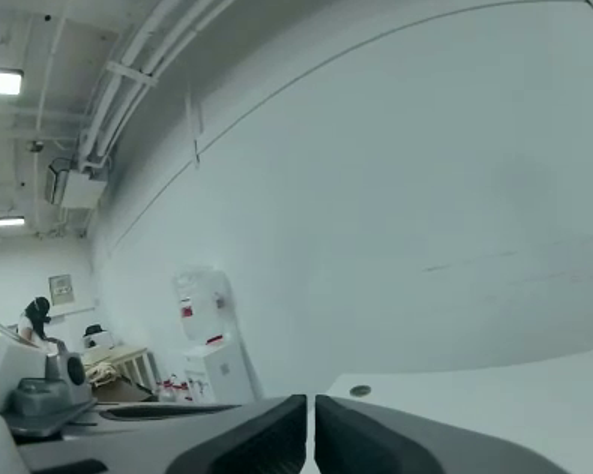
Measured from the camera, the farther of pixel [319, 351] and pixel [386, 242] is pixel [319, 351].
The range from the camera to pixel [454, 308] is 69.3 cm.
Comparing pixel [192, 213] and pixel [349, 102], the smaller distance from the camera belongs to pixel [349, 102].
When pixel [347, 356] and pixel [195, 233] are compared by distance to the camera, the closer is pixel [347, 356].
